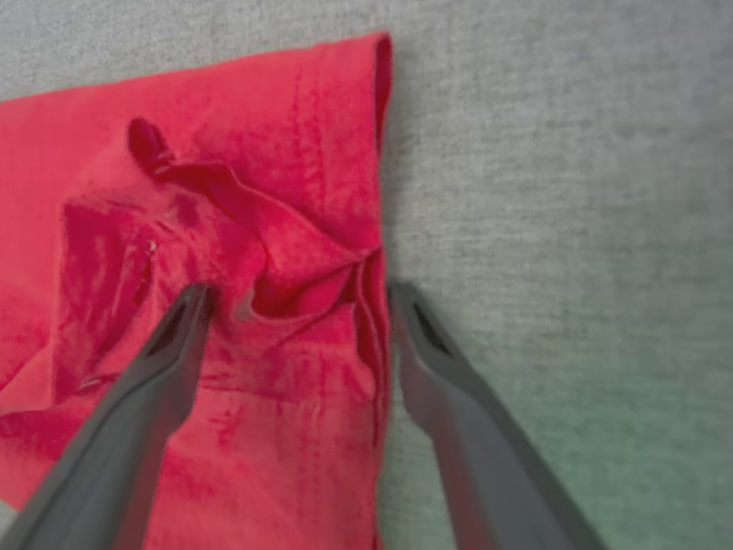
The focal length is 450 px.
Input: which is nearer, the spot at pixel [150, 427] or the grey cushion @ [621, 175]
Output: The spot at pixel [150, 427]
Input: From the camera, how far is the spot at pixel [399, 263]?
Output: About 10.0 centimetres
Input: What distance separates the spot at pixel [463, 194] from the camera?
Output: About 9.6 centimetres
Input: Can you measure the spot at pixel [471, 253] to the grey cushion @ [621, 175]?
Output: About 2.9 centimetres
Input: Depth estimate for the spot at pixel [218, 343], please.
Output: About 10.4 centimetres
Input: What's the z-distance of the spot at pixel [380, 76] from the camera?
Output: About 9.5 centimetres
Input: Find out if the spot at pixel [251, 56] is farther than 20 centimetres from the camera
(Y/N)
Output: N
Input: The spot at pixel [471, 253] — depth?
Output: About 9.5 centimetres
